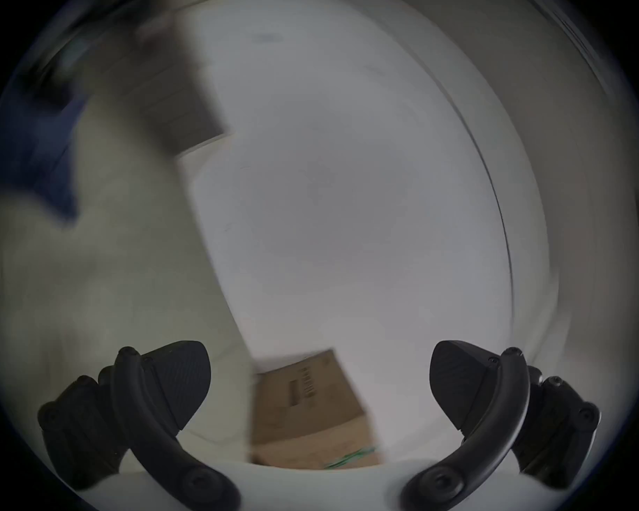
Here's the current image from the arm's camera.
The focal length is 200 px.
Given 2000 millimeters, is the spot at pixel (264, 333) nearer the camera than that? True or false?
true
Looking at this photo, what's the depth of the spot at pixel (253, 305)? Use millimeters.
1079 millimeters
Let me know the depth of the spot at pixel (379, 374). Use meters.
1.230 meters
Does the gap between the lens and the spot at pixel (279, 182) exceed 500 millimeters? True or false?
true
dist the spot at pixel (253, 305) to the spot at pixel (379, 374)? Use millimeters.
1006 millimeters
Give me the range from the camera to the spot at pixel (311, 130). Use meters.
1.159 meters
